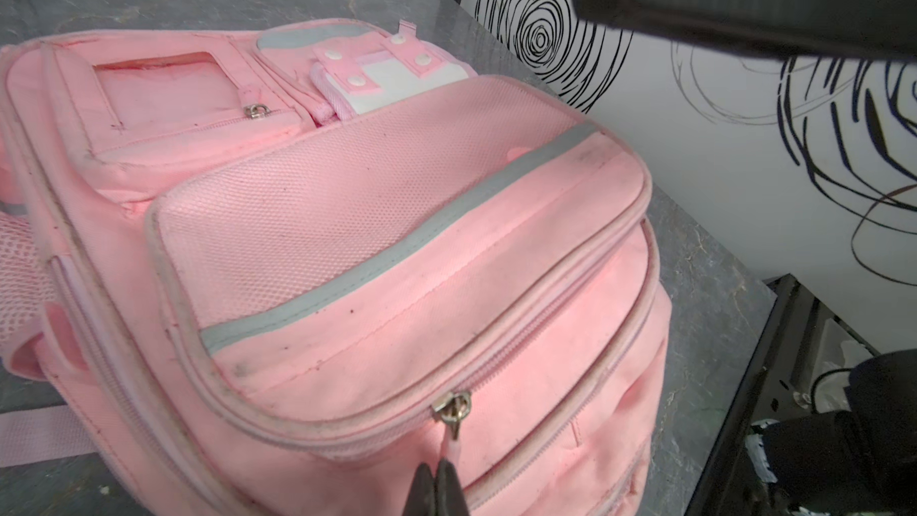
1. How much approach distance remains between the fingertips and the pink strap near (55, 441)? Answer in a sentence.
In the pointing direction, the distance still to close between the jaws and the pink strap near (55, 441) is 2.4 inches.
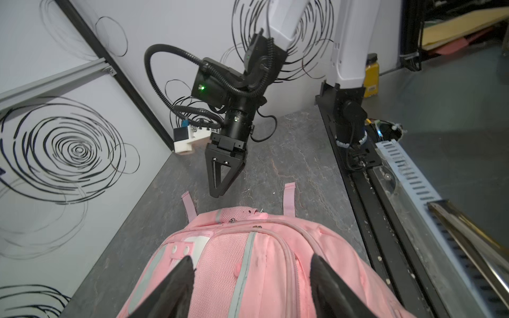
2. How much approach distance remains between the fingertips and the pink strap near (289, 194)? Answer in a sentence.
In the pointing direction, the distance still to close between the jaws and the pink strap near (289, 194) is 11.1 inches.
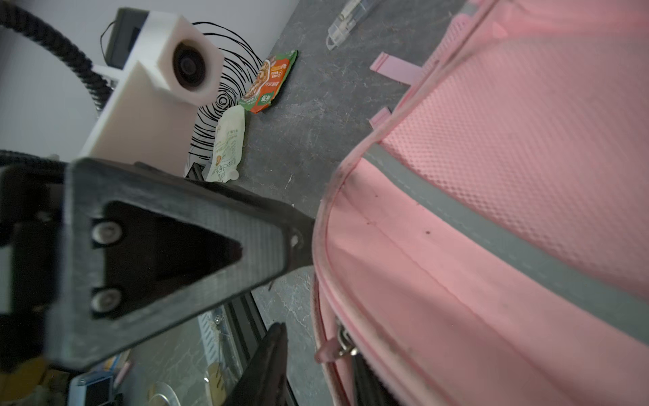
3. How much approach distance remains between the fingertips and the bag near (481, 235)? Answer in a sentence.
In the pointing direction, the distance still to close between the jaws and the bag is 0.2 inches.
